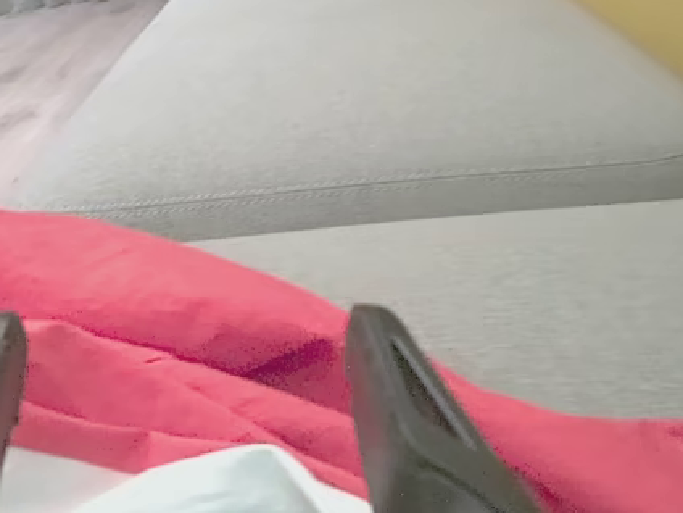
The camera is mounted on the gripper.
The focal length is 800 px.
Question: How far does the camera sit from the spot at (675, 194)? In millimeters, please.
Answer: 595 millimeters.

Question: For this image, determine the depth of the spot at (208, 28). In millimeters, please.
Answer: 911 millimeters.

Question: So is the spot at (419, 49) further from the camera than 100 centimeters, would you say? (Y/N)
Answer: N.

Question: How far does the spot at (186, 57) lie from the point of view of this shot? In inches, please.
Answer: 32.0 inches.

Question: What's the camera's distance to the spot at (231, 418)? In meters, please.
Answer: 0.222 meters.

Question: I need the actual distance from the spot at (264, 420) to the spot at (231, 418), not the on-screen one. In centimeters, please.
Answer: 1.0 centimeters.

